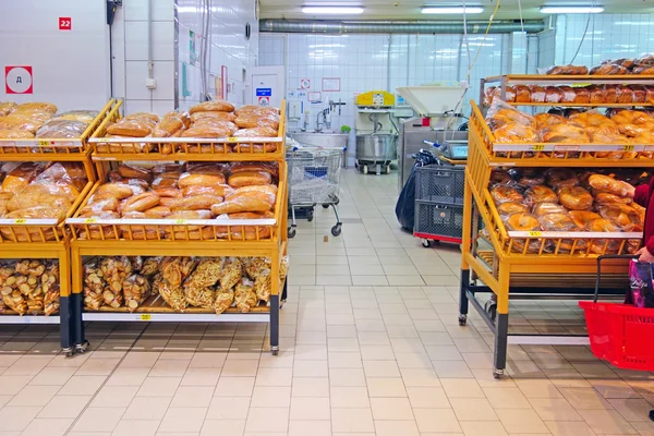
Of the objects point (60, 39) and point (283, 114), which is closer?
point (283, 114)

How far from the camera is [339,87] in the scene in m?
13.7

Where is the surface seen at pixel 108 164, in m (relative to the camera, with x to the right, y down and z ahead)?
(-1.43, -0.35, 3.73)

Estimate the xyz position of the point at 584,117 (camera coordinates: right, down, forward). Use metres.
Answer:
(1.60, -0.63, 3.54)

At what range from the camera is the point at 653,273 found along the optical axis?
99.4 inches

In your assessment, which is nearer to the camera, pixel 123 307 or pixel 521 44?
pixel 123 307

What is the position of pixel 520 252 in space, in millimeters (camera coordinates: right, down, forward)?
(1055, 187, 3105)

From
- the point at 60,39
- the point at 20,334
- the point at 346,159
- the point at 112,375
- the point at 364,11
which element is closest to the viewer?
the point at 112,375

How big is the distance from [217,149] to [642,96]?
2.71m

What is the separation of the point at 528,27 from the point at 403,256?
8.55 metres

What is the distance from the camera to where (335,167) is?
6598 millimetres

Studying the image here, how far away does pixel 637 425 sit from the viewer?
2674mm

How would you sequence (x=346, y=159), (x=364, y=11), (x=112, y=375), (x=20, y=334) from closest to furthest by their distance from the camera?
(x=112, y=375)
(x=20, y=334)
(x=364, y=11)
(x=346, y=159)

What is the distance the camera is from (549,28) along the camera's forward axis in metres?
11.8

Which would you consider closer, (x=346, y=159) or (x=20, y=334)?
(x=20, y=334)

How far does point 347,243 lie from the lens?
21.0 feet

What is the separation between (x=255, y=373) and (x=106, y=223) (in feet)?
3.88

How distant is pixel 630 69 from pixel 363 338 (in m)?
2.52

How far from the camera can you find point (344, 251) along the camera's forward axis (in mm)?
6047

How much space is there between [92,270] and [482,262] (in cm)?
260

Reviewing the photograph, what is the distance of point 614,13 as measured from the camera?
36.7 feet

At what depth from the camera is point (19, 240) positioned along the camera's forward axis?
10.6 feet

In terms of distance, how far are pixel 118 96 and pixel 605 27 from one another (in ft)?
32.9
